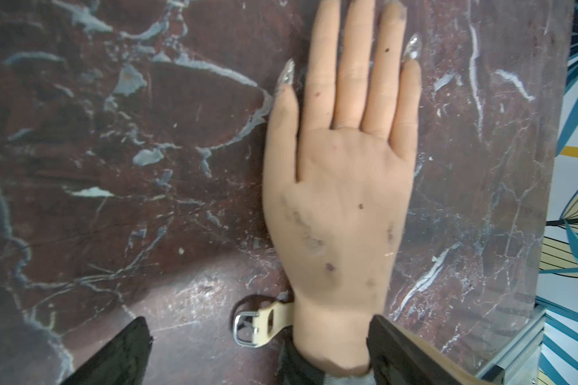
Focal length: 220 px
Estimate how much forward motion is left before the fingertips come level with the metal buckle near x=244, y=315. about 3.3 cm
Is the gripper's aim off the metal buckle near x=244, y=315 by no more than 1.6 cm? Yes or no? no
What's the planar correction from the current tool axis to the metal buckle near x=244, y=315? left by 0.8 cm, down by 3.7 cm
